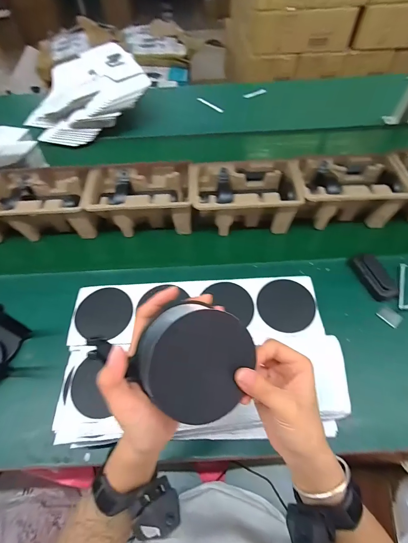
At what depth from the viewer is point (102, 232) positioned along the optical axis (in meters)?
0.676

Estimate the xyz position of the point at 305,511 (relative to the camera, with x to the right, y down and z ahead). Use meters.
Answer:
(0.098, 0.234, 0.267)

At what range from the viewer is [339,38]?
4.746ft

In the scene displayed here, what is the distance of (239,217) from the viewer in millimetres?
639

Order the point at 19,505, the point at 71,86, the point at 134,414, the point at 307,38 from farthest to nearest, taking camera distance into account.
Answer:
the point at 307,38 > the point at 71,86 > the point at 19,505 > the point at 134,414

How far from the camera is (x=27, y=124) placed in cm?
94.3

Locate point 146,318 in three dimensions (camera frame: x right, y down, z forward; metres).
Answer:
(-0.053, 0.043, 0.251)

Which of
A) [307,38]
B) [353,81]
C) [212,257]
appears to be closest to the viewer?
[212,257]

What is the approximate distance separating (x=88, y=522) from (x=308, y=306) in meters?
0.398

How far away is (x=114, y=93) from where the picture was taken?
876 mm

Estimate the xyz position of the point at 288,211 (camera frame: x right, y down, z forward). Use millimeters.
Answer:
(182, -129, 592)

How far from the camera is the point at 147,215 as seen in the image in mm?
611

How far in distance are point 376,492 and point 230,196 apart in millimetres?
819

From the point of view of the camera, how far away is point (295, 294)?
1.538 feet

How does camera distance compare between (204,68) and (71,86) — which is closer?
(71,86)

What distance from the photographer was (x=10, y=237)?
2.183 feet

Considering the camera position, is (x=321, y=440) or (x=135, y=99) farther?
(x=135, y=99)

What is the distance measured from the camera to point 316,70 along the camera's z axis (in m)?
1.535

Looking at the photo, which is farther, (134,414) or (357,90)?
(357,90)

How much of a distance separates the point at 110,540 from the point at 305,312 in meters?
0.383

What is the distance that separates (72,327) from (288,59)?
71.28 inches

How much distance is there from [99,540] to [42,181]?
0.654m

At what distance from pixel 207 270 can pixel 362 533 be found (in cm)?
42.9
